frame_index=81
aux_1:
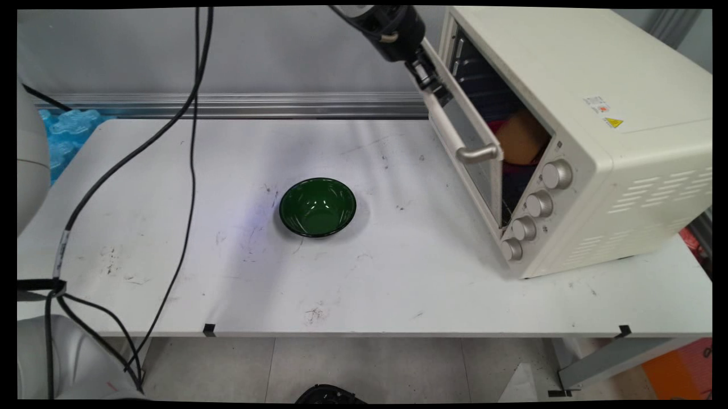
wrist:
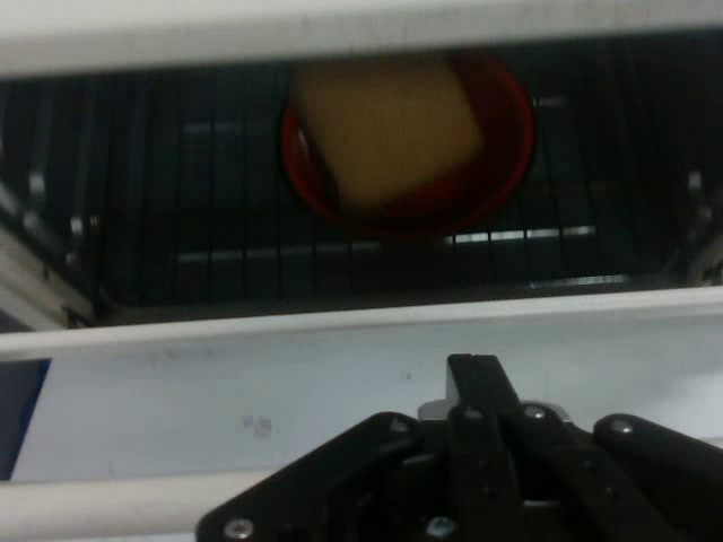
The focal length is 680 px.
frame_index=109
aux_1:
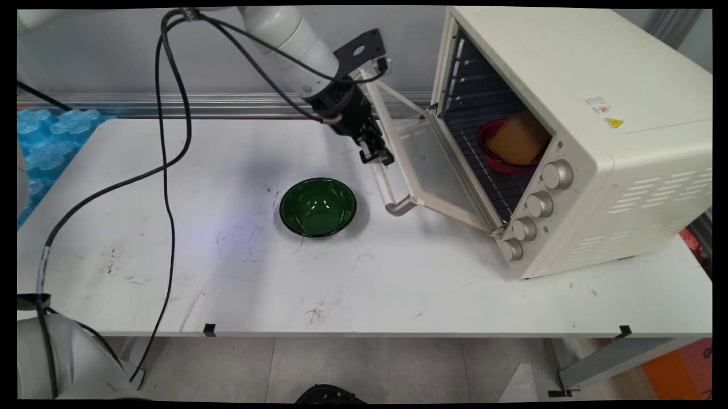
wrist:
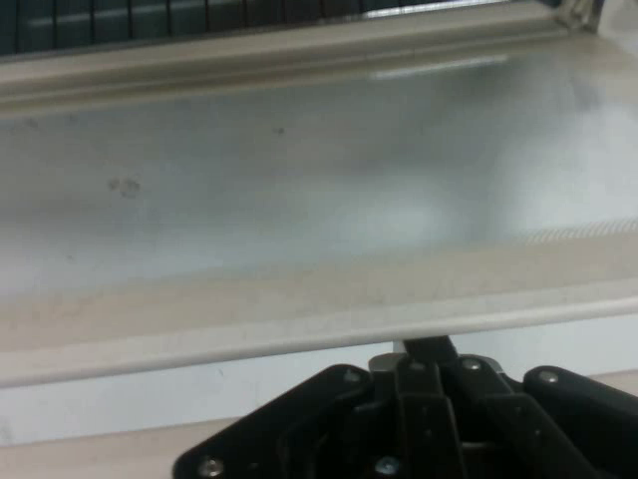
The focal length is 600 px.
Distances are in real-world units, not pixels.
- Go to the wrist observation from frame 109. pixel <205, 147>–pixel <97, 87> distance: 79 mm
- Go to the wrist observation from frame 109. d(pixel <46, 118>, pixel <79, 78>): 34 mm
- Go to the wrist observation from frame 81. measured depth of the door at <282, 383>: 448 mm
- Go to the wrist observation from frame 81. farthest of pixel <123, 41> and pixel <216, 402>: pixel <216, 402>
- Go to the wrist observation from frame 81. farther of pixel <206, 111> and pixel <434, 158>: pixel <206, 111>
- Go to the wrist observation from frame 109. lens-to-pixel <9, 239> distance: 360 mm
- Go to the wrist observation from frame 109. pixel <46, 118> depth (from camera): 381 mm
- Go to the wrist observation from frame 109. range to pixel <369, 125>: 368 mm
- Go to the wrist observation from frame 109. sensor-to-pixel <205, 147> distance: 371 mm
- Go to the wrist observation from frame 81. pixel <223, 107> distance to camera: 521 mm
